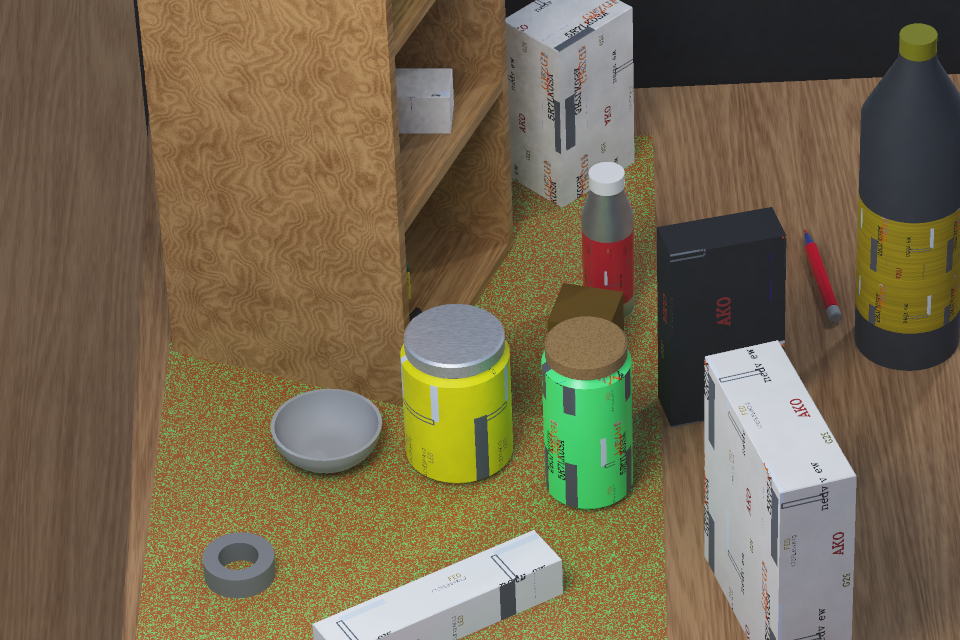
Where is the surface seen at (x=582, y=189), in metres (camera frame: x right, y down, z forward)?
(0.090, -0.115, 3.714)

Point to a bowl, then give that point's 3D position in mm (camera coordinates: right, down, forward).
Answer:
(326, 429), at (-126, 90, 3473)

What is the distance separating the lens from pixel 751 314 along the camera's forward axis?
11.200ft

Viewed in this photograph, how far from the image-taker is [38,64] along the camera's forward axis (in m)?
5.22

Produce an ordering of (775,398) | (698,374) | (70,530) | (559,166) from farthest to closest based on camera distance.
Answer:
(70,530)
(559,166)
(698,374)
(775,398)

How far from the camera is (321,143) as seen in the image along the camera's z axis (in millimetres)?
3358

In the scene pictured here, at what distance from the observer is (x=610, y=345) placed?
3316 millimetres

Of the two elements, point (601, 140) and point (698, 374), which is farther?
point (601, 140)

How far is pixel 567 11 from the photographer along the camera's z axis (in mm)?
3645

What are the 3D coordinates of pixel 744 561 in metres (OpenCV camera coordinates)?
(0.203, 0.185, 3.230)

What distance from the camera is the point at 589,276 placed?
3.56 metres

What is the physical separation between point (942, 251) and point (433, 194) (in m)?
0.47

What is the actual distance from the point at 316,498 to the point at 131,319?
1.44 meters

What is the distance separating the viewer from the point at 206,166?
3.42 m

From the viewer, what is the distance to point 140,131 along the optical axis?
200.82 inches

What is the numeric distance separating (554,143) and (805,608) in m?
0.64

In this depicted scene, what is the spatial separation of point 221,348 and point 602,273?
0.33m

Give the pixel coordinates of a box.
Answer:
(569,93)
